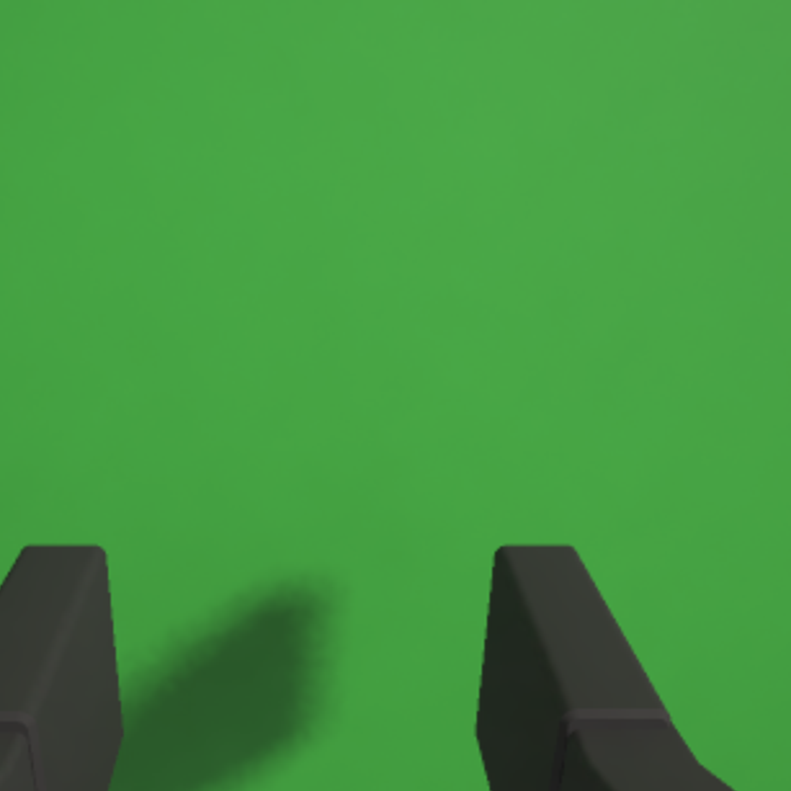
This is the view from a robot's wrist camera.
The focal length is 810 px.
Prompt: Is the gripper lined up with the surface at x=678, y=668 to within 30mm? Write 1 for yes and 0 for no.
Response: 0

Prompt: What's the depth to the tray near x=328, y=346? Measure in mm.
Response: 98

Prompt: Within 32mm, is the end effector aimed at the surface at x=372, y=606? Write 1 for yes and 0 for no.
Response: 1

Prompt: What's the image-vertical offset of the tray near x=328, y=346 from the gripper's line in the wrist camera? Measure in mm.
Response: 27 up

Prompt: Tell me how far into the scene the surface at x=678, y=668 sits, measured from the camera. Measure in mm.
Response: 120

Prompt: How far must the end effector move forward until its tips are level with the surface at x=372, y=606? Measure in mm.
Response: 23

